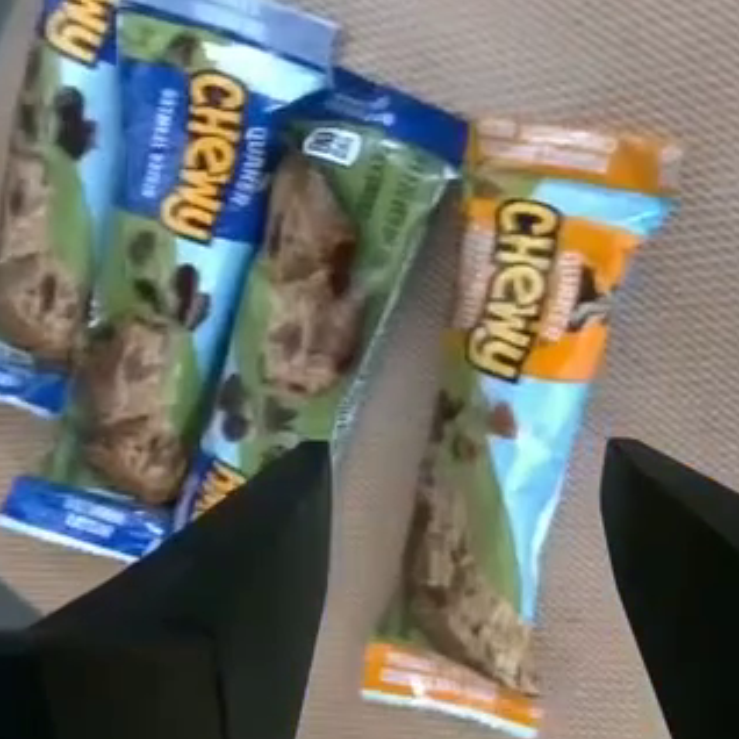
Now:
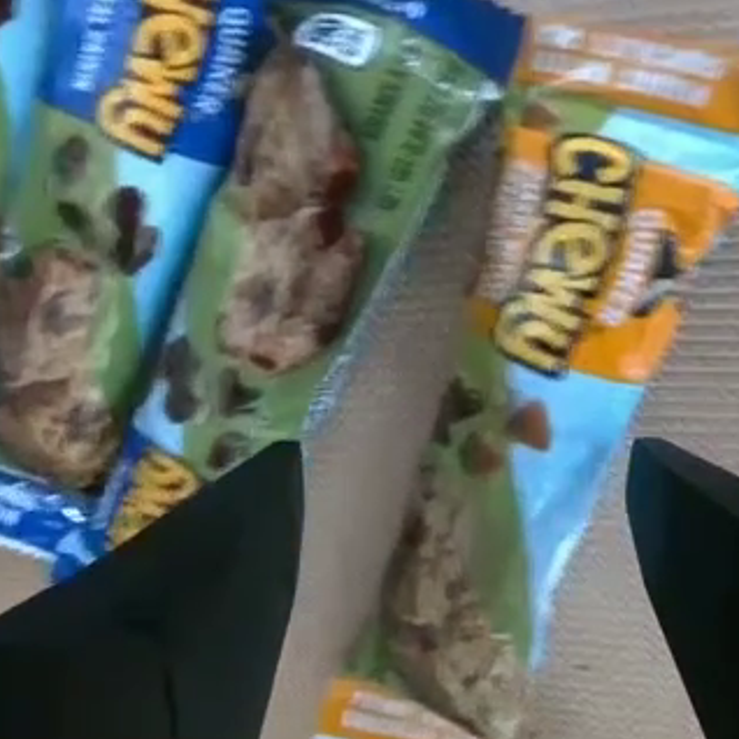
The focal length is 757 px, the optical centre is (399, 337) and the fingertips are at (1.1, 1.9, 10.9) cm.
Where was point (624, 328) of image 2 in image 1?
[562, 341]
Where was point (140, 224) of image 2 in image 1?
[196, 292]
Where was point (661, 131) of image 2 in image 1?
[575, 193]
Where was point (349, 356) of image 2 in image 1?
[363, 380]
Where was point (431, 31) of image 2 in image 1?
[400, 134]
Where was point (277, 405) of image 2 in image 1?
[310, 422]
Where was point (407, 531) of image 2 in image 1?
[418, 513]
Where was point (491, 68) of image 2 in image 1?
[450, 156]
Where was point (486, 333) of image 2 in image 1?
[462, 353]
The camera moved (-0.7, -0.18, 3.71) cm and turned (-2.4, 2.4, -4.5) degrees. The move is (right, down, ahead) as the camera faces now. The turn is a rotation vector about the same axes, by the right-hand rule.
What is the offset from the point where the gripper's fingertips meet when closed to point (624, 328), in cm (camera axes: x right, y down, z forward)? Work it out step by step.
Match in image 1: (562, 341)
Lens distortion: small
With the camera's turn undone = (562, 341) rotated by (2.4, -2.4, 4.5) degrees = (530, 321)
Parallax in x = 530 − 624 = -94 px
Pixels from centre = 530 − 399 = 131 px
Depth = (focal length × move right − pixels from centre × move ahead) / parallax = (757 × (-0.7) − 131 × 3.71) / (-94) = (-529.9 − 486.01) / (-94) = -1015.91 / (-94) = 10.8 cm
Right of the camera = (x − centre x) × depth / focal length = (624 − 399) × 10.8 / 757 = 3.2 cm
Down from the camera = (y − centre y) × depth / focal length = (328 − 337) × 10.8 / 757 = -0.1 cm
Offset = (right, down, depth) − fingertips = (3.2, -0.1, 10.8) − (1.1, 1.9, 10.9) = (2.1, -2.0, -0.1) cm
Between the fingers? no
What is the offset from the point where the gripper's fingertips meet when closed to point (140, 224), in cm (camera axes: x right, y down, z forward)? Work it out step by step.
Match in image 1: (196, 292)
Lens distortion: small
With the camera's turn undone = (196, 292) rotated by (2.4, -2.4, 4.5) degrees = (166, 242)
Parallax in x = 166 − 140 = 26 px
Pixels from centre = 166 − 399 = -233 px
Depth = (focal length × move right − pixels from centre × move ahead) / parallax = (757 × (-0.7) − (-233) × 3.71) / 26 = (-529.9 − (-864.43)) / 26 = 334.53 / 26 = 12.9 cm
Right of the camera = (x − centre x) × depth / focal length = (140 − 399) × 12.9 / 757 = -4.4 cm
Down from the camera = (y − centre y) × depth / focal length = (224 − 337) × 12.9 / 757 = -1.9 cm
Offset = (right, down, depth) − fingertips = (-4.4, -1.9, 12.9) − (1.1, 1.9, 10.9) = (-5.5, -3.8, 2.0) cm
Between the fingers? no
